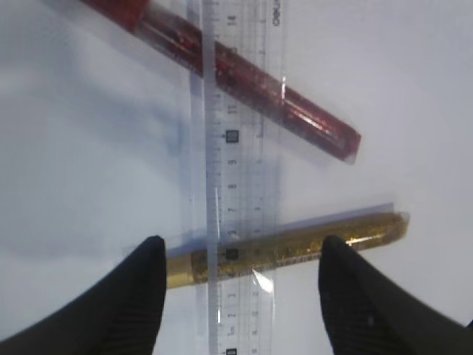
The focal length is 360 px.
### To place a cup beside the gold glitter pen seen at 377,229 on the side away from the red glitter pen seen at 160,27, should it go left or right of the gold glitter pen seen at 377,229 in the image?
right

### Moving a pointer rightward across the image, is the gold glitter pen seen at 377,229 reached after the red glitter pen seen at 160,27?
yes

